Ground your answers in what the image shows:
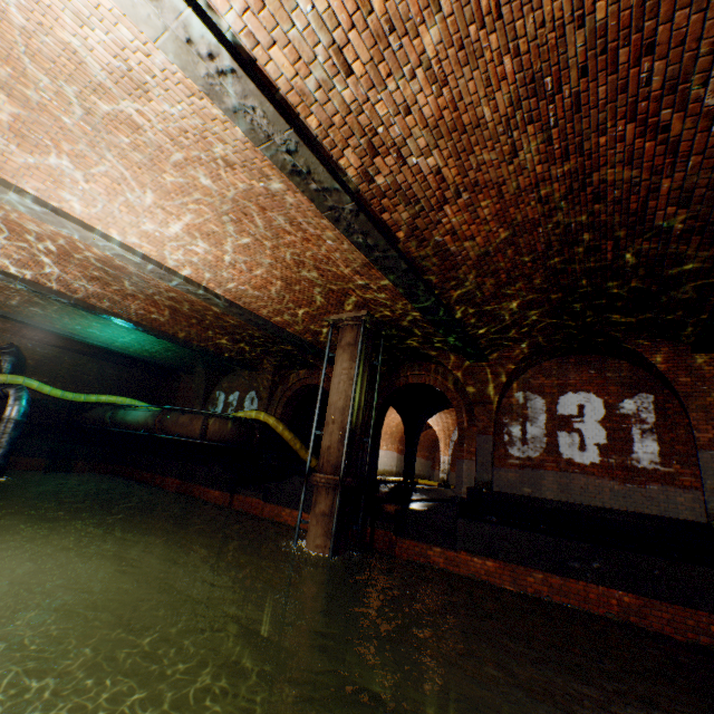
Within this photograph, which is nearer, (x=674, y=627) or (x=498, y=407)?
(x=674, y=627)

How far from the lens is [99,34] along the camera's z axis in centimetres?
357

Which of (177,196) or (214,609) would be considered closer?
(177,196)

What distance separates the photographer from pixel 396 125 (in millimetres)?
4121

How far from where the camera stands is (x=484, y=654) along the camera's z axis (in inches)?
297

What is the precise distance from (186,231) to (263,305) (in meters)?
2.87

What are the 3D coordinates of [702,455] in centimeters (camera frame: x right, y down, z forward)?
(788, 225, 815)

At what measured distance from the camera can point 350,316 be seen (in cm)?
966

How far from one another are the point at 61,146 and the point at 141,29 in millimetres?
3163

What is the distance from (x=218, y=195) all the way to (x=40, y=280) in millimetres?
7449

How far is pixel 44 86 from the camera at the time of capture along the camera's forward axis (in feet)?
14.5

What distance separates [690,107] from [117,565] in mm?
20918

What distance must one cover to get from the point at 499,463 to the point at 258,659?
870 centimetres

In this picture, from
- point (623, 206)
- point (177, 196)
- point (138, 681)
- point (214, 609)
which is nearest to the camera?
point (623, 206)

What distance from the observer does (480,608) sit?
7828mm

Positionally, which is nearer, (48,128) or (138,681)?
(48,128)

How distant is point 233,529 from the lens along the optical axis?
1273cm

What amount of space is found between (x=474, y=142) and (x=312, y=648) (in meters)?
9.76

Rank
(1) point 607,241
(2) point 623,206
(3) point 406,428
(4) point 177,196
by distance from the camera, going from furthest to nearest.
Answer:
(3) point 406,428 > (4) point 177,196 > (1) point 607,241 > (2) point 623,206

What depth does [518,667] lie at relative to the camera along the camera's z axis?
7.17 m

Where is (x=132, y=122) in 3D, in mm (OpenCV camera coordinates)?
(-2966, -3099, 4711)

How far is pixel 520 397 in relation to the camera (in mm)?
10852

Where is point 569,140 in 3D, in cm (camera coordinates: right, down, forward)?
(246, -252, 414)
